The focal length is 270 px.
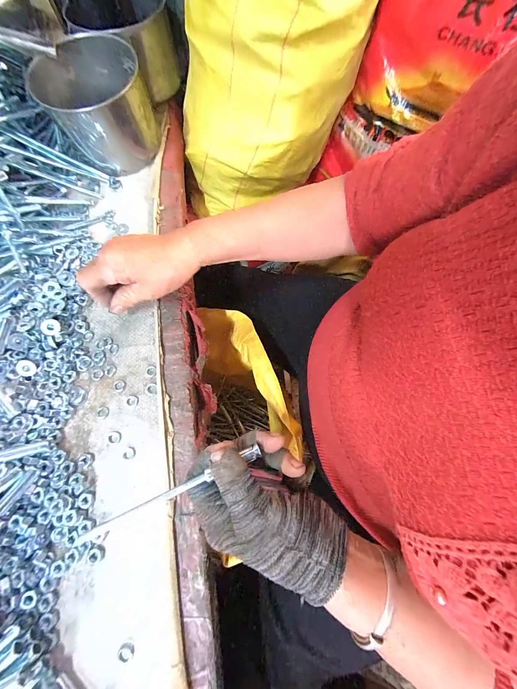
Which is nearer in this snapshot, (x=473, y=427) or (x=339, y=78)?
(x=473, y=427)

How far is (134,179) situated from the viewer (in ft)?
1.301

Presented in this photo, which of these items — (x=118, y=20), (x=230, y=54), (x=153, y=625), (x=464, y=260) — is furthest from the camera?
(x=118, y=20)

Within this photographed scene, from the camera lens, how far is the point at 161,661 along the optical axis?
23.4cm

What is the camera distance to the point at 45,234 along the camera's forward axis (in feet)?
1.141

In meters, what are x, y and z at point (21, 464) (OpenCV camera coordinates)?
(-0.234, 0.119, 0.267)

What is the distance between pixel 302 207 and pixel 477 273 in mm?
195

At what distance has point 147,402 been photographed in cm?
30.6

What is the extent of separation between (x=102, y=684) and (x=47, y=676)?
45 mm

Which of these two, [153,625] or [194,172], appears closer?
[153,625]

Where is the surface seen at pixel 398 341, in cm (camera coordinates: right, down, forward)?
(10.5, -0.2, 20.2)

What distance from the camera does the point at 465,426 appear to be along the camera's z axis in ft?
0.527

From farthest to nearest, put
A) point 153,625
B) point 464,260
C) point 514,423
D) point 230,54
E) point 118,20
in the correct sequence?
point 118,20 > point 230,54 > point 153,625 > point 464,260 > point 514,423

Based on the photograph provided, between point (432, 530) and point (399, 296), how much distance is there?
0.156 metres

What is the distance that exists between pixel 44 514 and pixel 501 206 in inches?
17.29

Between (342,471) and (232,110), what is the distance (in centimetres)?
48.4

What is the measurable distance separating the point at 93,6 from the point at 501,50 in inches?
19.54

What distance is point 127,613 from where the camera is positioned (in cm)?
24.9

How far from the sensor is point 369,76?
38.2 centimetres

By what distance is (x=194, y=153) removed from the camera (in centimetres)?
43.6

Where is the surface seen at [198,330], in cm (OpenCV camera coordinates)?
(-7.9, -1.8, 35.4)

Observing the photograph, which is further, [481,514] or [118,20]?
[118,20]

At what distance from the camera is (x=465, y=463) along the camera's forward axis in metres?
0.158
